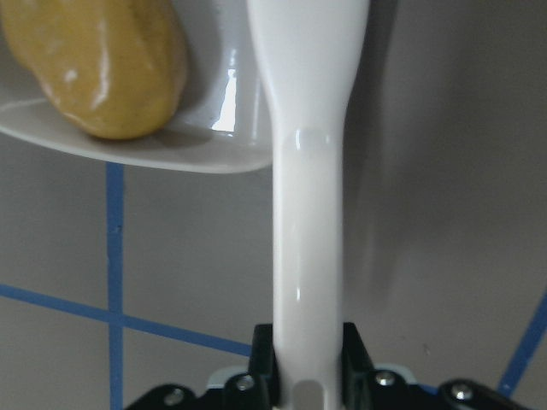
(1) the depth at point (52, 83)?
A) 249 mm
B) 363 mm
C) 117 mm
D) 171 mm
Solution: D
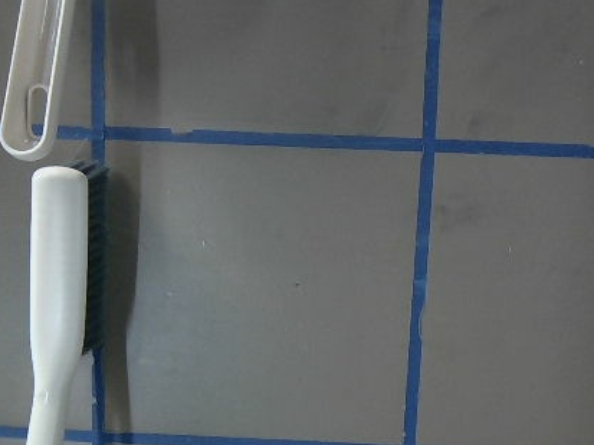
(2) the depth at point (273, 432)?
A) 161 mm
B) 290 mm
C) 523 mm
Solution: C
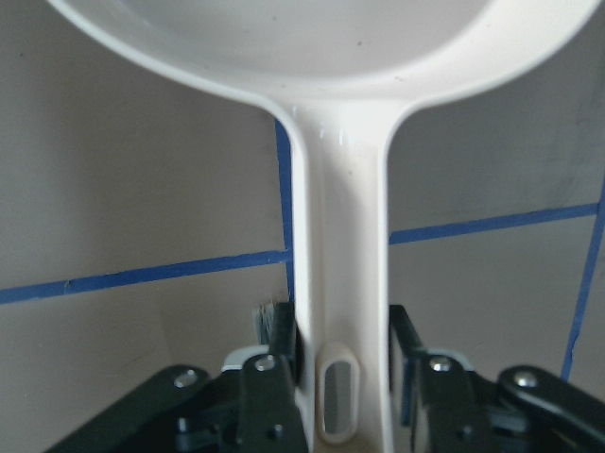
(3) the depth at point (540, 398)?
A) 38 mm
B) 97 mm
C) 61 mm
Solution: B
